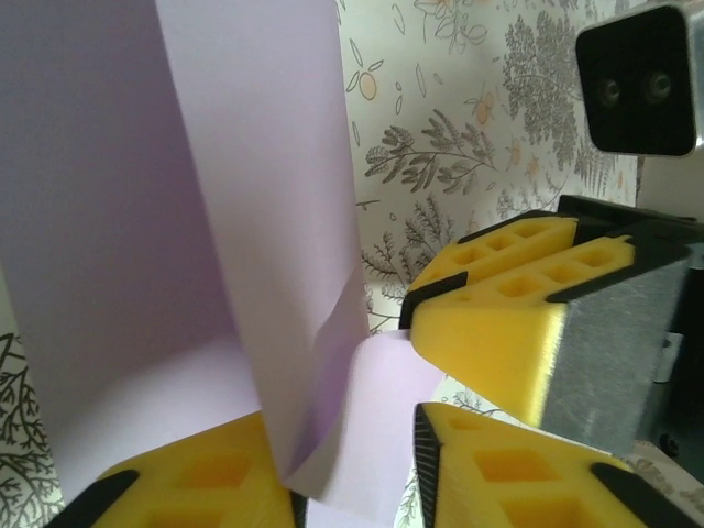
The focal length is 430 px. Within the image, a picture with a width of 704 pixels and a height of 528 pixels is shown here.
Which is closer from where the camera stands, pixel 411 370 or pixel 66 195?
pixel 66 195

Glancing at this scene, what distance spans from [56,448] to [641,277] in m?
0.136

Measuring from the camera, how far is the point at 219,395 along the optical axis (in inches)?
4.56

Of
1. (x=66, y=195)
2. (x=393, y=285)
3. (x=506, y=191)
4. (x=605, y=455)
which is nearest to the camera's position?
(x=605, y=455)

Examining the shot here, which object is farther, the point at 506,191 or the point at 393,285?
the point at 506,191

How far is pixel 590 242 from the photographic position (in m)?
0.125

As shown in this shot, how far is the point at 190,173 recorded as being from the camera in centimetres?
9.7

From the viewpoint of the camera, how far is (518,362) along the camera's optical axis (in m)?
0.105

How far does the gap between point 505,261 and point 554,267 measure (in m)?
0.018

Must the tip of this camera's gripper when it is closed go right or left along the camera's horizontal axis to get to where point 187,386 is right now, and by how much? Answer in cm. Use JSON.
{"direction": "left", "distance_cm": 4.5}

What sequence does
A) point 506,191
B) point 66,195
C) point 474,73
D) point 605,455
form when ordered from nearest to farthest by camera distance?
1. point 605,455
2. point 66,195
3. point 474,73
4. point 506,191

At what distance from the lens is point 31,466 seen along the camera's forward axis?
8.6 cm

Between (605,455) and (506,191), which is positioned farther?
(506,191)

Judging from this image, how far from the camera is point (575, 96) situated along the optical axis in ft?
1.084

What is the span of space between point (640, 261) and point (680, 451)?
0.200ft

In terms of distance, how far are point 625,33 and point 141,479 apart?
0.536 ft

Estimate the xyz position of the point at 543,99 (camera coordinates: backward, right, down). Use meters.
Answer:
(-0.279, 0.124, -0.109)

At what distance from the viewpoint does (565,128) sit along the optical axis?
0.318 m

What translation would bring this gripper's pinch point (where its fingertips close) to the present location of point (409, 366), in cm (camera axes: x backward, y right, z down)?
(-3.0, 1.4, -0.5)

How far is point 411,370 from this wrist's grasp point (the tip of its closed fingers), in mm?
33

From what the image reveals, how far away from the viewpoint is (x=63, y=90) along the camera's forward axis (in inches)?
3.33

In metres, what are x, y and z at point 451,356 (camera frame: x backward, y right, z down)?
(-0.115, 0.026, 0.025)

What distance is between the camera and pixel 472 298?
11.6cm

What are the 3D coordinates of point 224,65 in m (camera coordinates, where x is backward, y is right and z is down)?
(-0.099, -0.031, -0.047)

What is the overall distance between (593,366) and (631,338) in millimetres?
12

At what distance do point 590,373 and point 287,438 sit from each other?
0.255 ft

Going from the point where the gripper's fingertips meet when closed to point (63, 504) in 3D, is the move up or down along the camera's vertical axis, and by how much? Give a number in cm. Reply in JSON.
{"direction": "down", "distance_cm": 1.7}
